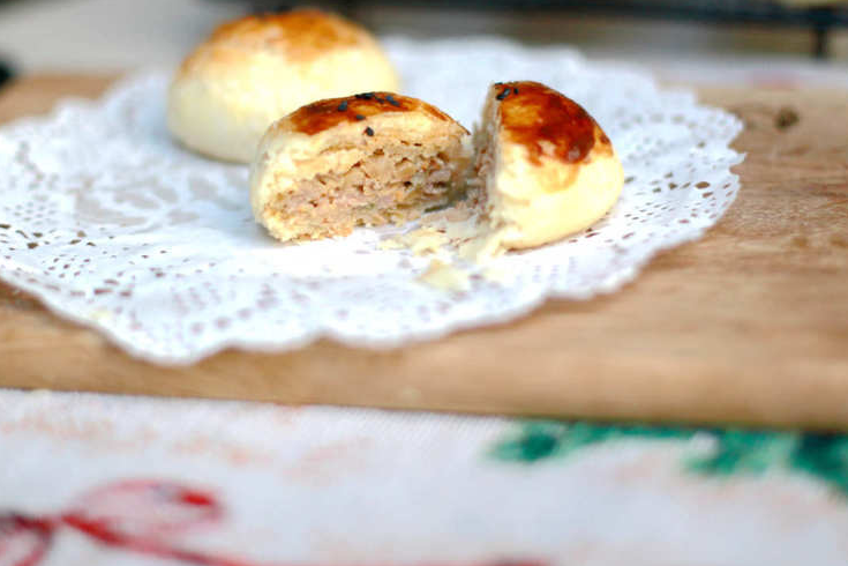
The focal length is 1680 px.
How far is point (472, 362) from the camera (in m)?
0.410
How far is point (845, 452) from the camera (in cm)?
39.6
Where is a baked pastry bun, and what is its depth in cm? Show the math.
Position in the image: (268, 75)
Edge pixels: (167, 116), (373, 38)
Apparent size = √((373 - 167)² + (116 - 38)²) = 220 px
Actual size ≈ 7.0 cm
Depth = focal length · actual size / apparent size = 1680 · 7.0 / 220 = 53.5 cm
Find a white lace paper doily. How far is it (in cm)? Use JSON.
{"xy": [350, 289], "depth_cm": 43.7}
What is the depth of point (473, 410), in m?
0.414
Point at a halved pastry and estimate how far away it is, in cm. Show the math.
Position in the image: (354, 164)
Edge pixels: (250, 190), (470, 142)
Apparent size = √((470 - 250)² + (190 - 142)²) = 225 px
Actual size ≈ 6.4 cm
Depth = focal length · actual size / apparent size = 1680 · 6.4 / 225 = 47.8 cm
